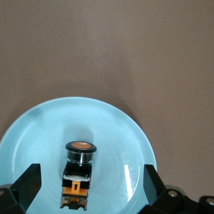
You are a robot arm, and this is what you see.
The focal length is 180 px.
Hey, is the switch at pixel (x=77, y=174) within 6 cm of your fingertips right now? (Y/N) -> Y
